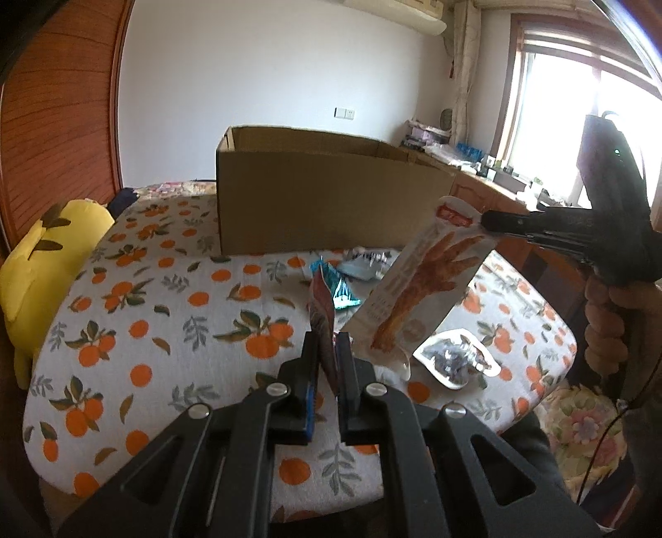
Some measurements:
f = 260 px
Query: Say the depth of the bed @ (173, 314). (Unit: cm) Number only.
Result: 19.8
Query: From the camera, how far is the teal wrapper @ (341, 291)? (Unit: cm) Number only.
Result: 24.7
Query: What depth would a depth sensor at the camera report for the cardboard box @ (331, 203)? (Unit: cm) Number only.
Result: 27.9
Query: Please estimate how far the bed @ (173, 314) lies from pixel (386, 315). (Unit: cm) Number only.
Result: 18.6
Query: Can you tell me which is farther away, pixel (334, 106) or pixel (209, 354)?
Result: pixel (334, 106)
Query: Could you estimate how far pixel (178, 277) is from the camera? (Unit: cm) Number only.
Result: 23.7
